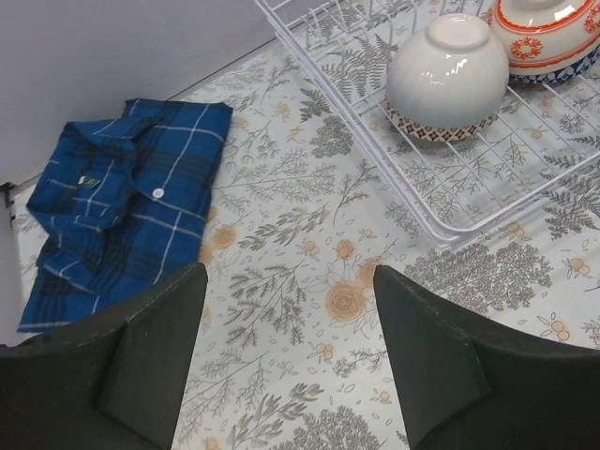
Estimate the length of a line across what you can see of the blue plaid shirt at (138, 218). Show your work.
Actual span ≈ 22.1 cm
Edge pixels: (29, 210), (204, 223)
Span in the image = √((204 − 29)² + (223 − 210)²) = 175 px
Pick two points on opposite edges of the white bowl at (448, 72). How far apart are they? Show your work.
Actual span ≈ 10.9 cm
Edge pixels: (387, 71), (507, 71)
Span in the image = 507 − 387 = 120 px
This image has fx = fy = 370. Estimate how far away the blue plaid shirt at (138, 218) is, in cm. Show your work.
Depth = focal length × actual span ÷ span in the image = 370 × 22.1 ÷ 175 = 46.7 cm
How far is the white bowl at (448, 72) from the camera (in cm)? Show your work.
Depth = focal length × actual span ÷ span in the image = 370 × 10.9 ÷ 120 = 33.6 cm
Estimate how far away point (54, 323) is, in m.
0.436
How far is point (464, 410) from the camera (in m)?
0.073
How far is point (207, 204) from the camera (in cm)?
44.3
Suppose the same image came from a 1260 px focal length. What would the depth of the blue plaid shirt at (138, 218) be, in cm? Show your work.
Depth = focal length × actual span ÷ span in the image = 1260 × 22.1 ÷ 175 = 159.1 cm
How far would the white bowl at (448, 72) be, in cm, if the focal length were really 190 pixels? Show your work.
Depth = focal length × actual span ÷ span in the image = 190 × 10.9 ÷ 120 = 17.3 cm
